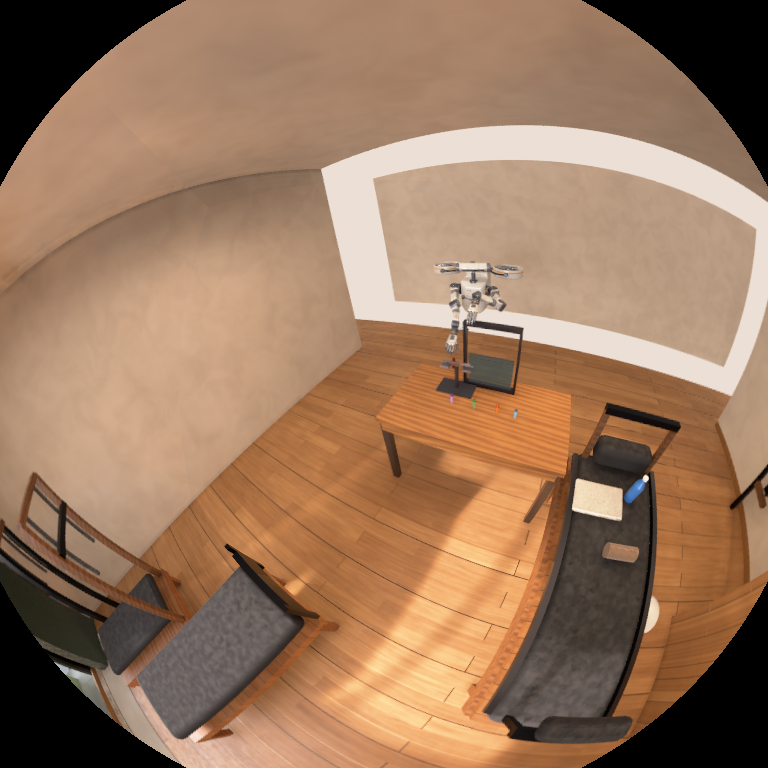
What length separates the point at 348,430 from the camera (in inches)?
120.39

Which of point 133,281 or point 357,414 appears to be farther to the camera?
point 357,414

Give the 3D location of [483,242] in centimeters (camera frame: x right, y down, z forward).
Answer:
(199.8, -284.2, 443.2)

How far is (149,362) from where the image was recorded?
182.9 centimetres

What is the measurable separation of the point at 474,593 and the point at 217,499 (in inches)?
110.96

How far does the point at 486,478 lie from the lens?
2.208 metres

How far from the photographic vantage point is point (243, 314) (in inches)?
105.24

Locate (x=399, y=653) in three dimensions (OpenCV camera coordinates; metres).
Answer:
(0.108, 1.879, 1.112)

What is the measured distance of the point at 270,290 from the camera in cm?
290.0

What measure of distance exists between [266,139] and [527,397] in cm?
306.7

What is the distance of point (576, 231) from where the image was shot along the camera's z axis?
323.2cm

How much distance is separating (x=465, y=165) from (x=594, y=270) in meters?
3.156

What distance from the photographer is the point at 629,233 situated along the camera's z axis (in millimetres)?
2569

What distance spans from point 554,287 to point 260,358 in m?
5.292

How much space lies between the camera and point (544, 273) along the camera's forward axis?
13.439 ft

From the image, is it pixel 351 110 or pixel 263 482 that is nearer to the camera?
pixel 351 110

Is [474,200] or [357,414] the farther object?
[474,200]

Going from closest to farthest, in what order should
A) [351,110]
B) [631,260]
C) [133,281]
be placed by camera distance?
[351,110], [133,281], [631,260]

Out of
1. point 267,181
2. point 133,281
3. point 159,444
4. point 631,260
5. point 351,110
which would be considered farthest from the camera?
point 631,260

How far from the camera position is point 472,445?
1.585 metres

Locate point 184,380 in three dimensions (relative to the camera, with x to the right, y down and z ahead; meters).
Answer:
(-2.127, -0.037, 2.208)

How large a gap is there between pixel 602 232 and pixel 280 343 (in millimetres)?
5732

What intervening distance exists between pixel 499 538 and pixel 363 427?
1.938 m
